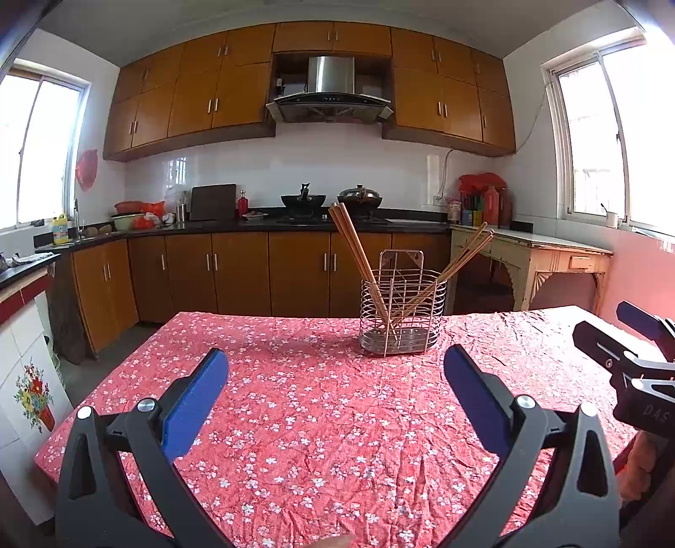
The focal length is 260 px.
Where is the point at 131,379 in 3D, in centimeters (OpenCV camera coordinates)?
(-31.7, 16.3, 28.4)

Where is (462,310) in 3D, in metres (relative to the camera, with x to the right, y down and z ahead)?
(0.758, 0.223, 1.435)

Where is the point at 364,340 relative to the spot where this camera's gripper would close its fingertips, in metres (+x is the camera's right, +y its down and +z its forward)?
(0.050, 0.085, 0.326)

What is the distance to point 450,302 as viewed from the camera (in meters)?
1.603

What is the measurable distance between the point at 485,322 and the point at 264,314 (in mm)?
1407

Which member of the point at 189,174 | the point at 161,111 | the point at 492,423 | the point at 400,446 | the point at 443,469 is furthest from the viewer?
the point at 189,174

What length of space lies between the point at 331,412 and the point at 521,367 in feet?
1.117

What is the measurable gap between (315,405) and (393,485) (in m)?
0.149

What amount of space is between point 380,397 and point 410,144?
7.088 feet

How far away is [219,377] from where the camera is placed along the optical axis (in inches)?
4.00

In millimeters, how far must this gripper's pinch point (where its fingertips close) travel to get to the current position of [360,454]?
183

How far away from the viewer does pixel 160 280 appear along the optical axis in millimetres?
1559

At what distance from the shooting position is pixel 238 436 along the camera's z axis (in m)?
0.236

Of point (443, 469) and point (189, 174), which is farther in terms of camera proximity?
point (189, 174)

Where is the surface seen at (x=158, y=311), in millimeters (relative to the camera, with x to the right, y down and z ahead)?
(-1348, 286, 1623)

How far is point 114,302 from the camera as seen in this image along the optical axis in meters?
1.317

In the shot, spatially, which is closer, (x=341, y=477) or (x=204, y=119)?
(x=341, y=477)

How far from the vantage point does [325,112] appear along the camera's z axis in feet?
5.457

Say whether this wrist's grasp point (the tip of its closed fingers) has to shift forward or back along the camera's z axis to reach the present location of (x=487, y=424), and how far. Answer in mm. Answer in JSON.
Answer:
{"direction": "back", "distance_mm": 65}

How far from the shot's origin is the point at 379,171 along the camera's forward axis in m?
2.015

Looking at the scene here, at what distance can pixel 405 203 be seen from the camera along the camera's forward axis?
209.0 cm

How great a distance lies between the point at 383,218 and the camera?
2.096m

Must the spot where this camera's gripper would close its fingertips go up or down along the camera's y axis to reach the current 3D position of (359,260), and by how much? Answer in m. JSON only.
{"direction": "up", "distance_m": 0.055}

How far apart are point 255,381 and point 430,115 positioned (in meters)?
1.970

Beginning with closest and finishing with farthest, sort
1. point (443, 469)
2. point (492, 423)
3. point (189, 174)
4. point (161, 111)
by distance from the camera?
1. point (492, 423)
2. point (443, 469)
3. point (161, 111)
4. point (189, 174)

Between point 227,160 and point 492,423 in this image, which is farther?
point 227,160

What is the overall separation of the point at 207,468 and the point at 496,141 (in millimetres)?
2403
